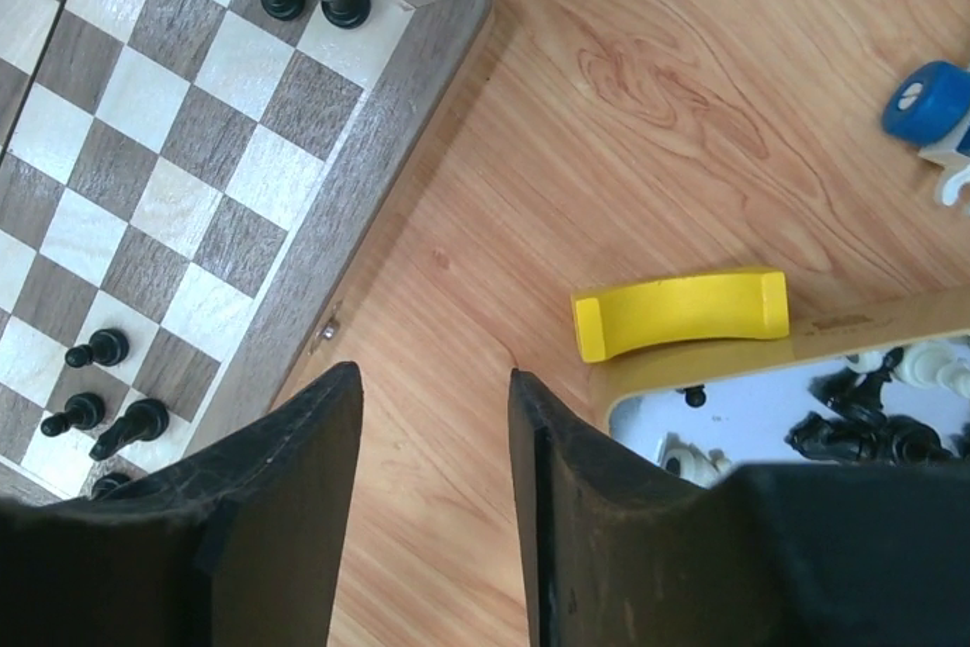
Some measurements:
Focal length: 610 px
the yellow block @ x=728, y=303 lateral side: right
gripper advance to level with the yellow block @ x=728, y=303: 0.06 m
